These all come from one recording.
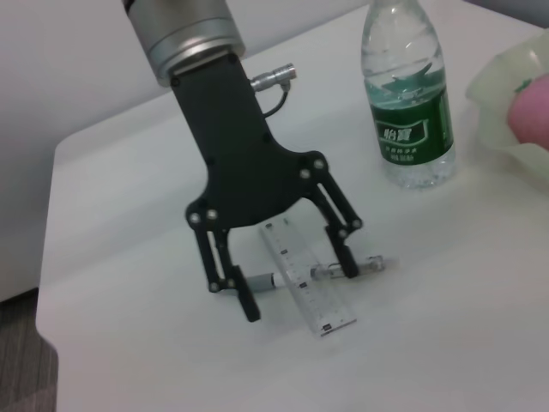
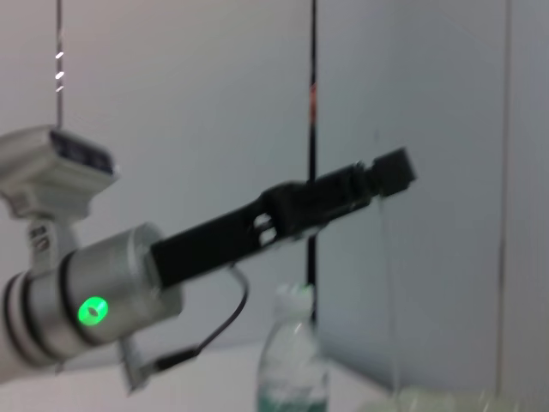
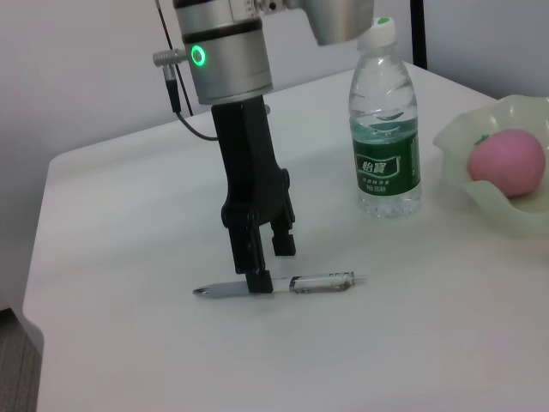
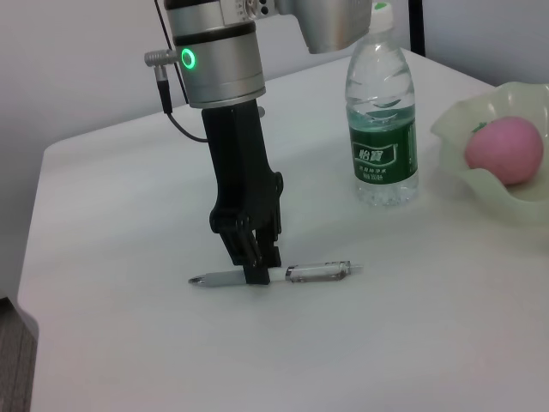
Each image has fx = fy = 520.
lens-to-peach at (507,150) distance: 17.8 inches
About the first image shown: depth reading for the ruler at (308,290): 15.2 inches
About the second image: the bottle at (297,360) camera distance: 16.0 inches
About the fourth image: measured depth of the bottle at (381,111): 17.2 inches
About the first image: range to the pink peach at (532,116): 15.6 inches
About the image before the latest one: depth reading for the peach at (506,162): 18.0 inches
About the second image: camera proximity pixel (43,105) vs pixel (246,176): Pixel (43,105)
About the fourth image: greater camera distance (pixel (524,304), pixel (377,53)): Pixel (377,53)
